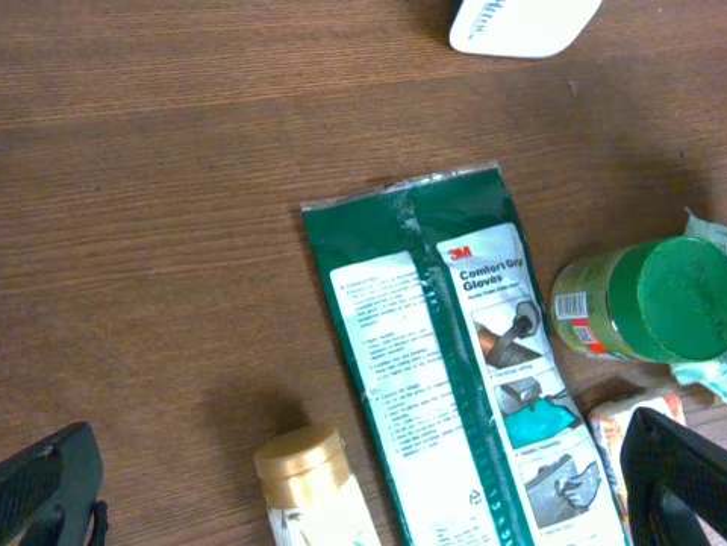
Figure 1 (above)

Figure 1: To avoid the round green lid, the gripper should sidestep left.
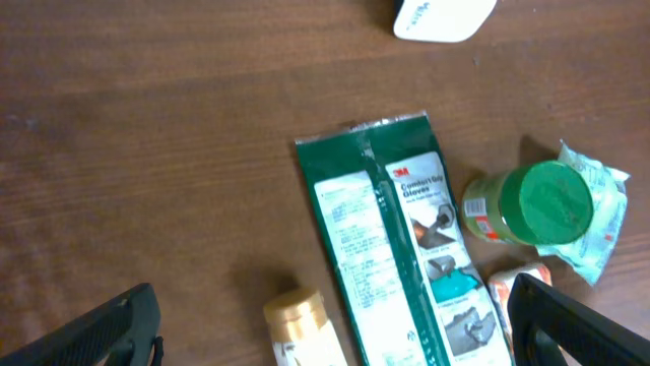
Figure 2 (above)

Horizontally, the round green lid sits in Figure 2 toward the right.
